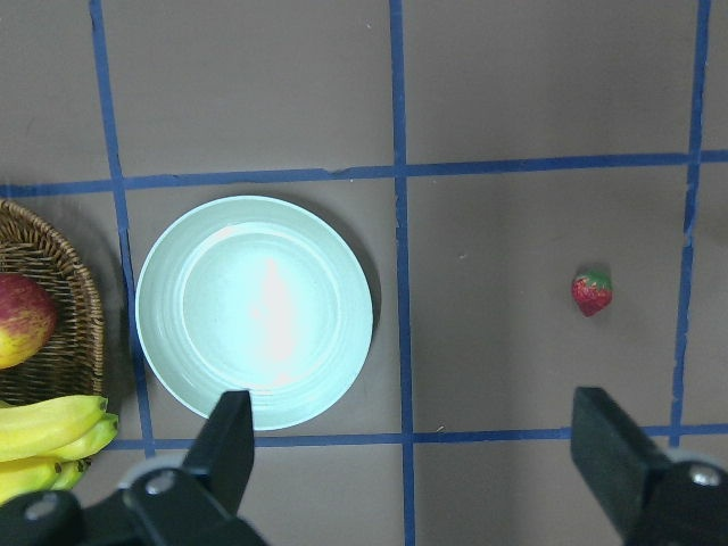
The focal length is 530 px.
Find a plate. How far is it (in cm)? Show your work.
Position in the image: (254, 298)
Opposite edges: (138, 283), (370, 339)
Size in the image = √((370 - 138)² + (339 - 283)²) = 239 px
True size ≈ 19.7 cm
Depth = focal length × true size / size in the image = 530 × 19.7 / 239 = 43.7 cm
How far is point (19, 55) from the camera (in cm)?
43.3
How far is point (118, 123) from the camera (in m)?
0.440
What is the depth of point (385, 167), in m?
0.440
